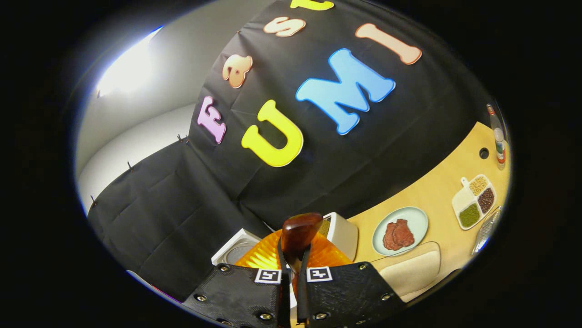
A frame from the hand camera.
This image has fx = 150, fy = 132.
Going straight from the spot at [211, 107] to the plate @ [400, 223] covers 118.7 centimetres.
In camera coordinates, the plate @ [400, 223] has a depth of 36.0 centimetres.
The distance between the lens and the spot at [397, 160] is 51.8 centimetres.
From the lens, the spot at [258, 92] is about 63.7 centimetres away.
For the spot at [267, 183] versus the spot at [342, 69], closer to the camera is the spot at [342, 69].
By my estimate, the spot at [326, 158] is 65.2 centimetres from the camera.
From the viewpoint of this photo, the spot at [211, 107] is 79.0 centimetres away.
